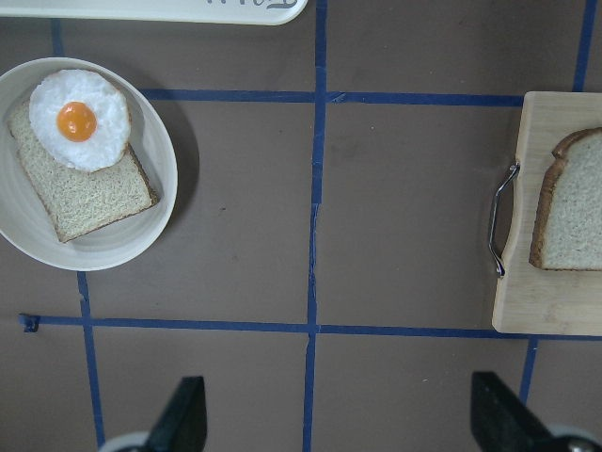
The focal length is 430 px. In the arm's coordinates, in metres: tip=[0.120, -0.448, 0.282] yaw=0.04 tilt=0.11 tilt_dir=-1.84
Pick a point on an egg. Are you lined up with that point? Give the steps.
Egg: at (78, 112)
Spot straight below the gripper: (325, 227)
Error right in the image ≈ -0.220 m
Error up in the image ≈ 0.115 m
Image right, in the arm's axes = (cos(yaw), sin(yaw)) = (cos(0.04), sin(0.04)) = (0.999, 0.040)
Image up, in the arm's axes = (-sin(yaw), cos(yaw)) = (-0.040, 0.999)
Move = error right · image right + error up · image up = -0.220 · (0.999, 0.040) + 0.115 · (-0.040, 0.999) = (-0.224, 0.106) m
New position = tip + move = (0.120, -0.448) + (-0.224, 0.106) = (-0.104, -0.342) m
Length of the move = √((-0.224)² + 0.106²) = 0.248 m
Lined up (within 0.02 m)? 0.248 ≥ 0.02, so no
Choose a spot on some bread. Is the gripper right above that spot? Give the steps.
Bread: at (567, 231)
Spot straight below the gripper: (325, 227)
Error right in the image ≈ 0.229 m
Error up in the image ≈ 0.000 m
Image right, in the arm's axes = (cos(yaw), sin(yaw)) = (cos(0.04), sin(0.04)) = (0.999, 0.040)
Image up, in the arm's axes = (-sin(yaw), cos(yaw)) = (-0.040, 0.999)
Move = error right · image right + error up · image up = 0.229 · (0.999, 0.040) + 0.000 · (-0.040, 0.999) = (0.229, 0.009) m
New position = tip + move = (0.120, -0.448) + (0.229, 0.009) = (0.349, -0.439) m
Length of the move = √(0.229² + 0.009²) = 0.229 m
Lined up (within 0.02 m)? 0.229 ≥ 0.02, so no
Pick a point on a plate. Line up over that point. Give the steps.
Plate: at (25, 226)
Spot straight below the gripper: (325, 227)
Error right in the image ≈ -0.299 m
Error up in the image ≈ 0.007 m
Image right, in the arm's axes = (cos(yaw), sin(yaw)) = (cos(0.04), sin(0.04)) = (0.999, 0.040)
Image up, in the arm's axes = (-sin(yaw), cos(yaw)) = (-0.040, 0.999)
Move = error right · image right + error up · image up = -0.299 · (0.999, 0.040) + 0.007 · (-0.040, 0.999) = (-0.299, -0.005) m
New position = tip + move = (0.120, -0.448) + (-0.299, -0.005) = (-0.179, -0.453) m
Length of the move = √((-0.299)² + (-0.005)²) = 0.299 m
Already lined up (within 0.02 m)? 0.299 ≥ 0.02, so no
